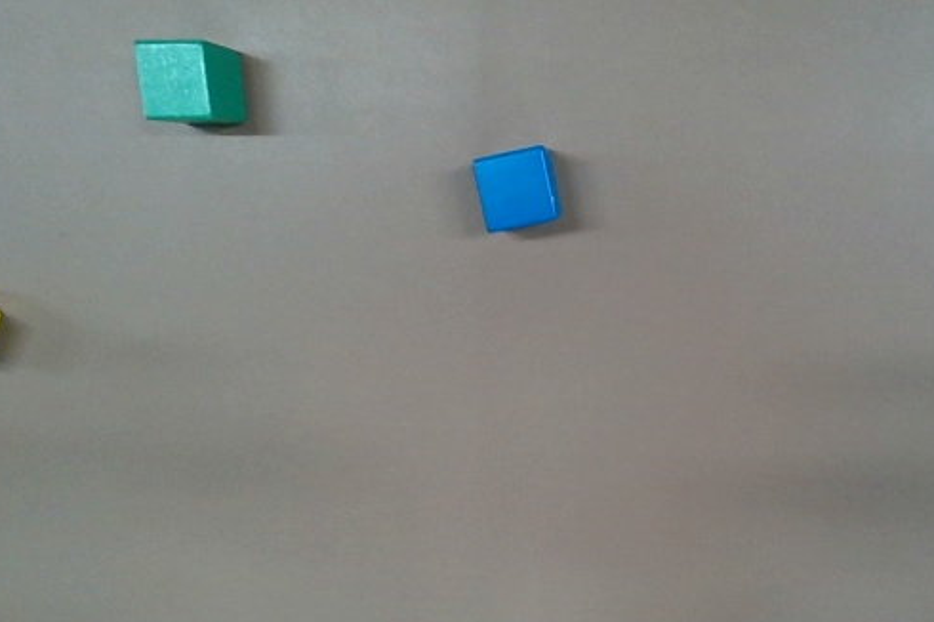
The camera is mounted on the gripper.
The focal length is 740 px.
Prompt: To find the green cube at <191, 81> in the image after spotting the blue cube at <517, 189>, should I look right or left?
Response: Left.

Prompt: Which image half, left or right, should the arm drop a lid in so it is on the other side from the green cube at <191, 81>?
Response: Right.

